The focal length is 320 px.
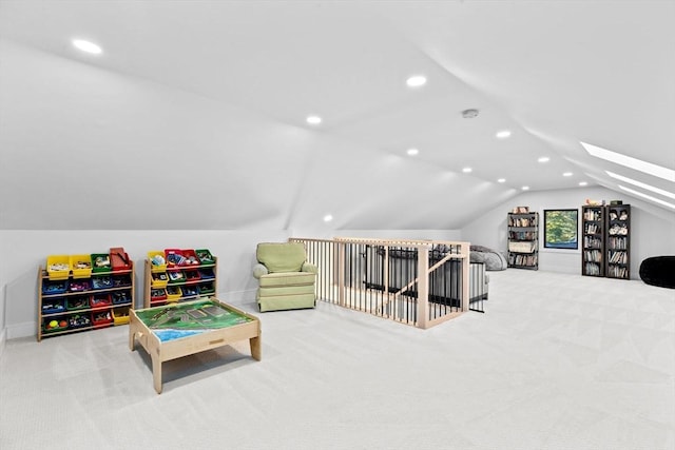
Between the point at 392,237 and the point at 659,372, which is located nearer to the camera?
the point at 659,372

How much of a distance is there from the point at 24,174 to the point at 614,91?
5.01 metres

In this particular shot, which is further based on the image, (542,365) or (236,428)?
(542,365)

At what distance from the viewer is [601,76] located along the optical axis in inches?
71.6

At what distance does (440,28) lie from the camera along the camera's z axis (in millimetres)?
1820

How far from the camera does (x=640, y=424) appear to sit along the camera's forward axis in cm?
214

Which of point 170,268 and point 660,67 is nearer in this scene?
point 660,67

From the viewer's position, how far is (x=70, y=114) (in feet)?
9.59

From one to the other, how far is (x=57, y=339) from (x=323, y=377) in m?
3.18

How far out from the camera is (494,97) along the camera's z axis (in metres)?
3.04

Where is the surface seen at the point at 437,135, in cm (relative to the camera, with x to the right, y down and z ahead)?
(140, -126, 455)

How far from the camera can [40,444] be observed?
6.31 ft

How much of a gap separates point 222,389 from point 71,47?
2809 millimetres

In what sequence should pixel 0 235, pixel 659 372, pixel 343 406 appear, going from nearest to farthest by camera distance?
pixel 343 406, pixel 659 372, pixel 0 235

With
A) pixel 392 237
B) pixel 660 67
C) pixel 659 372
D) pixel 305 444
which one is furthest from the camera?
pixel 392 237

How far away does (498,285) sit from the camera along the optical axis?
710 centimetres

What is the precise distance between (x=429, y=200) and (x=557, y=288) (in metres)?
3.30

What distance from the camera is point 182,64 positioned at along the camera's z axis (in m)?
2.58

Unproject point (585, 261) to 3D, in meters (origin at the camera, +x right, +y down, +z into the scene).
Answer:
(6.68, 0.99, 8.71)

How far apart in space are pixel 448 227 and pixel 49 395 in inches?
410

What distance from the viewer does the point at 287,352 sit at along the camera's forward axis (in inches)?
130

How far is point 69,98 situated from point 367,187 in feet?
15.0

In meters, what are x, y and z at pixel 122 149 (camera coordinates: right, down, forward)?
(-2.28, -0.81, 3.44)
